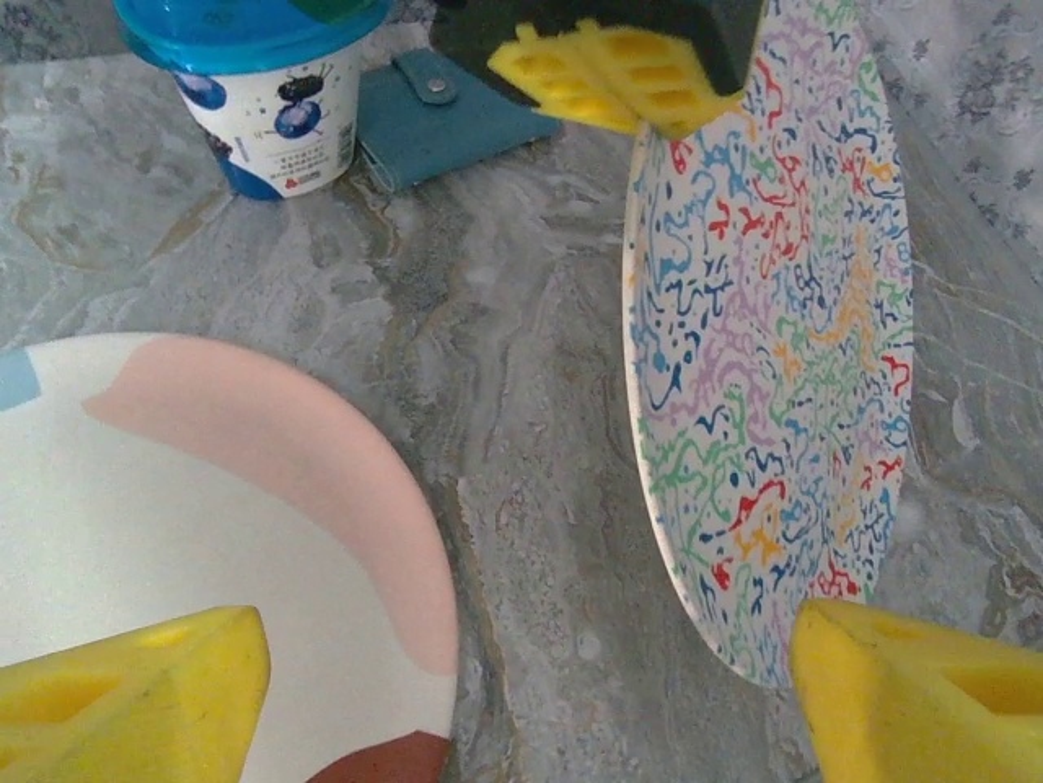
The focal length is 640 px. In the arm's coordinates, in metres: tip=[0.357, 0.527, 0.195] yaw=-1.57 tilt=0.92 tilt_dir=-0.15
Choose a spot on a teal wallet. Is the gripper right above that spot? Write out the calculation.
Teal wallet: at (432, 121)
Spot straight below the gripper: (443, 680)
Error right in the image ≈ -0.019 m
Error up in the image ≈ 0.265 m
Image right, in the arm's axes = (cos(yaw), sin(yaw)) = (cos(-1.57), sin(-1.57)) = (0.001, -1.000)
Image up, in the arm's axes = (-sin(yaw), cos(yaw)) = (1.000, 0.001)
Move = error right · image right + error up · image up = -0.019 · (0.001, -1.000) + 0.265 · (1.000, 0.001) = (0.265, 0.019) m
New position = tip + move = (0.357, 0.527) + (0.265, 0.019) = (0.622, 0.546) m
Distance to move = √(0.265² + 0.019²) = 0.266 m
Lined up (within 0.02 m)? 0.266 ≥ 0.02, so no
